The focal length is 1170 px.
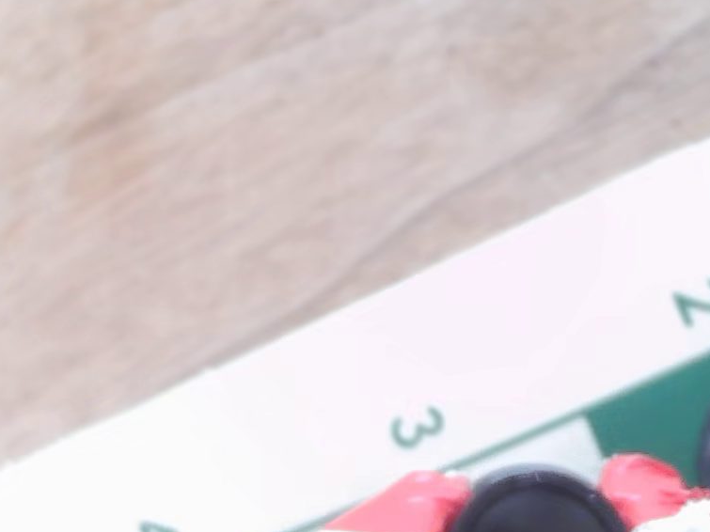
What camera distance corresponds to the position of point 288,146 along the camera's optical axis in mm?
156

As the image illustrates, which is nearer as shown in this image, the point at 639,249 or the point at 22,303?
the point at 639,249

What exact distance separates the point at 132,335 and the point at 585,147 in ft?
0.21

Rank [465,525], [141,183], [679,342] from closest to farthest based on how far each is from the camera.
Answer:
1. [465,525]
2. [679,342]
3. [141,183]

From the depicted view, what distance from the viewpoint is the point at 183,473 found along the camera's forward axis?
14.7 centimetres

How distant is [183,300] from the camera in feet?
0.51

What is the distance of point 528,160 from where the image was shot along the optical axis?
145 mm

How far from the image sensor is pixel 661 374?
0.13 meters

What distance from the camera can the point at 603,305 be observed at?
5.39 inches

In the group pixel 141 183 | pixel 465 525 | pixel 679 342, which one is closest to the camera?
pixel 465 525

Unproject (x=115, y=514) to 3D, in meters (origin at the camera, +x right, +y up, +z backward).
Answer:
(-0.032, -0.033, -0.148)

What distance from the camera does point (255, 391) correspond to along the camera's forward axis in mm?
147

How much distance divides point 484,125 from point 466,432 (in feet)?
0.13

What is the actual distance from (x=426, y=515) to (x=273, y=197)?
0.06 metres

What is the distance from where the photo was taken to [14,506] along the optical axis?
0.501ft

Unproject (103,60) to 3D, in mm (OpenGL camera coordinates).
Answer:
(-38, 31, -169)

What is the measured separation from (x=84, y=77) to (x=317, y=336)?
57mm

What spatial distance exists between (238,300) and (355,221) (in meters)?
0.02

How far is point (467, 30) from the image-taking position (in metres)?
0.15

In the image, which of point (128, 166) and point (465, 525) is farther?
point (128, 166)

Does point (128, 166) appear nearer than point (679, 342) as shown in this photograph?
No

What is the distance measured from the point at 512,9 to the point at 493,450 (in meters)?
0.06

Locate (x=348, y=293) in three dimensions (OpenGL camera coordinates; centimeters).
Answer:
(-0.1, -0.3, -14.7)
